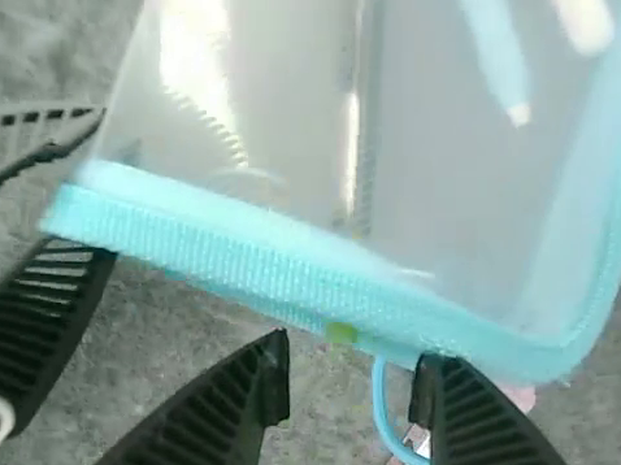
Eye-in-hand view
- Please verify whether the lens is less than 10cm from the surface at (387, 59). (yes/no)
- No
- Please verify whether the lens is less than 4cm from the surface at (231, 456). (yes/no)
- No
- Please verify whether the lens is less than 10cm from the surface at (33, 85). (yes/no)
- No
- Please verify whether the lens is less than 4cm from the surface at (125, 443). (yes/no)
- No
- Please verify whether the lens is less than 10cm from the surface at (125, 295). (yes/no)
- No
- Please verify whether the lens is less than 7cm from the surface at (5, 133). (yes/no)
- No
